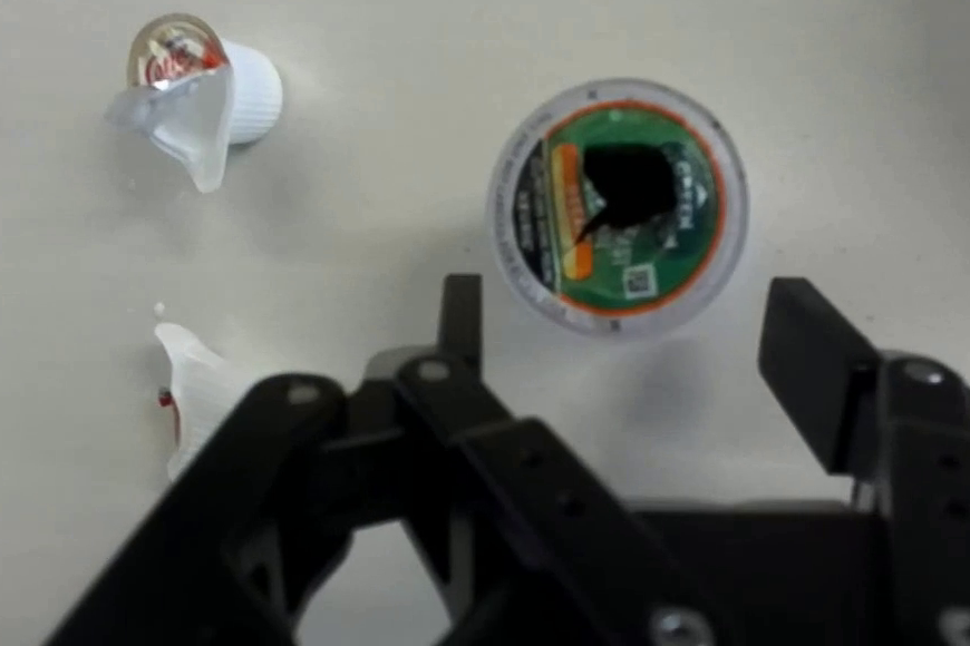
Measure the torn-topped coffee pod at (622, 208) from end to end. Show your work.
Actual size ~ 4.8 cm
Opposite edges: (488, 208), (748, 208)
Size in the image = 748 - 488 = 260 px
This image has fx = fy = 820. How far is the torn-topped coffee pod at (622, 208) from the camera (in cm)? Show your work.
Depth = focal length * actual size / size in the image = 820 * 4.8 / 260 = 15.1 cm
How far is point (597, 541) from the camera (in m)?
0.080
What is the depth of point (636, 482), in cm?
19.6
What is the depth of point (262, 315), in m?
0.234
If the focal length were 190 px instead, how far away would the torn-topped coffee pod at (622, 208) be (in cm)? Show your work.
Depth = focal length * actual size / size in the image = 190 * 4.8 / 260 = 3.5 cm
